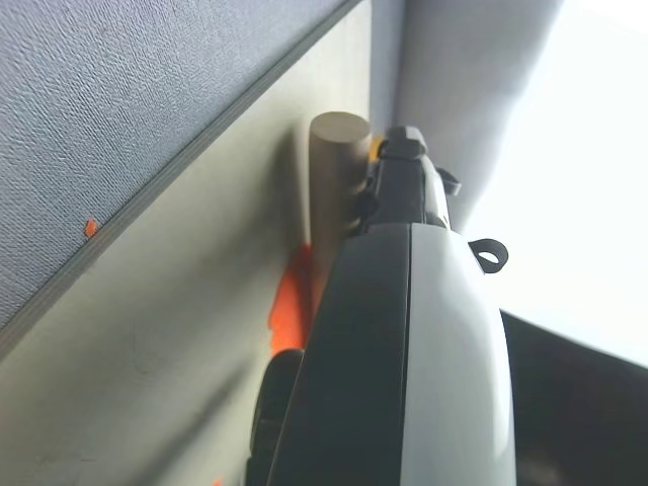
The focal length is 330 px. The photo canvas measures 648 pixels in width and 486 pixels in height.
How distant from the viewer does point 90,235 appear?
82mm

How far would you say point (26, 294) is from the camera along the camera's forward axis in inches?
2.90

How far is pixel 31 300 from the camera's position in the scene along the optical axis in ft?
0.25

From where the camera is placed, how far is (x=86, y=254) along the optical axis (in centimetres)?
8.2

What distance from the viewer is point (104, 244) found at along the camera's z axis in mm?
84
